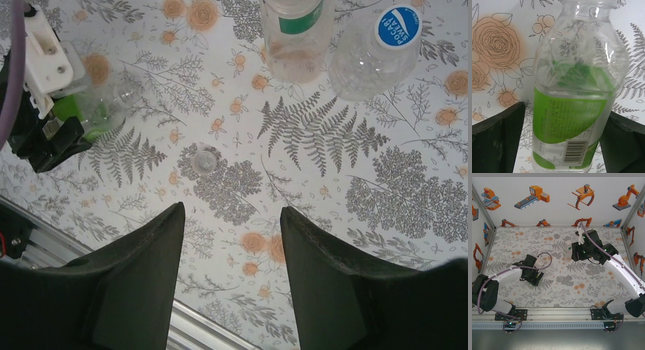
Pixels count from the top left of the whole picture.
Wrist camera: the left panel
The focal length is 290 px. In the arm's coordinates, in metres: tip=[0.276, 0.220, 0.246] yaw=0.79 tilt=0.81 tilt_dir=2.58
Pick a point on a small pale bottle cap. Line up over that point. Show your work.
Small pale bottle cap: pixel (205, 160)
Spot straight below the gripper: (272, 173)
Error right in the image ≈ -0.091 m
Error up in the image ≈ 0.015 m
Image right, in the arm's axes = (cos(yaw), sin(yaw)) = (cos(0.79), sin(0.79)) = (0.704, 0.710)
Image up, in the arm's axes = (-sin(yaw), cos(yaw)) = (-0.710, 0.704)
Move = error right × image right + error up × image up = -0.091 × (0.704, 0.710) + 0.015 × (-0.710, 0.704) = (-0.075, -0.054) m
Target = tip + move = (0.276, 0.220) + (-0.075, -0.054) = (0.201, 0.166) m
Length of the move = √((-0.075)² + (-0.054)²) = 0.092 m
Lined up to begin with (within 0.02 m)? 0.092 ≥ 0.02, so no
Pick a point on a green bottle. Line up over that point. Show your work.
Green bottle: pixel (91, 113)
Spot straight below the gripper: (272, 173)
Error right in the image ≈ -0.232 m
Error up in the image ≈ 0.077 m
Image right, in the arm's axes = (cos(yaw), sin(yaw)) = (cos(0.79), sin(0.79)) = (0.704, 0.710)
Image up, in the arm's axes = (-sin(yaw), cos(yaw)) = (-0.710, 0.704)
Move = error right × image right + error up × image up = -0.232 × (0.704, 0.710) + 0.077 × (-0.710, 0.704) = (-0.218, -0.111) m
Target = tip + move = (0.276, 0.220) + (-0.218, -0.111) = (0.058, 0.109) m
Length of the move = √((-0.218)² + (-0.111)²) = 0.245 m
Lined up to begin with (within 0.02 m)? 0.245 ≥ 0.02, so no
